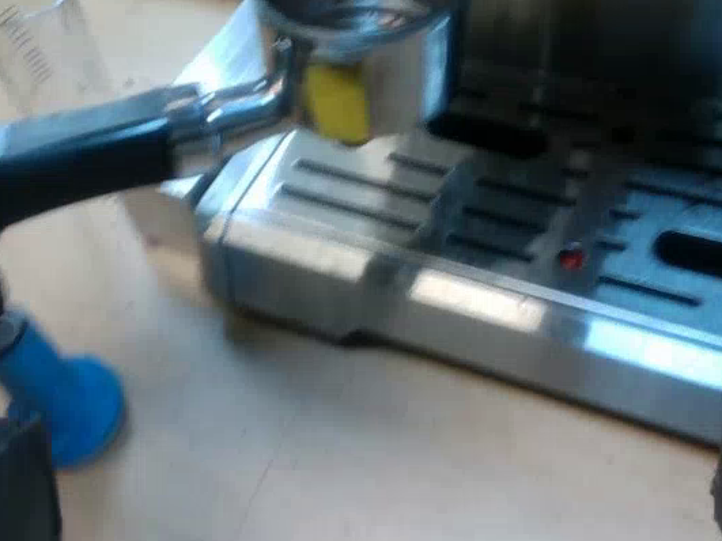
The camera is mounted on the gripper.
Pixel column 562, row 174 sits 13.4 inches from the camera.
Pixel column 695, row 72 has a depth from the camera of 13.5 inches.
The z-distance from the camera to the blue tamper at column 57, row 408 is 13.3 inches.
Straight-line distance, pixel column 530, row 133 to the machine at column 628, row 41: 2.1 inches.
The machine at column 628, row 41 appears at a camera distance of 13.6 inches.
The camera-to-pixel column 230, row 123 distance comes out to 9.4 inches.
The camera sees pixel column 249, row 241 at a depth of 13.6 inches.
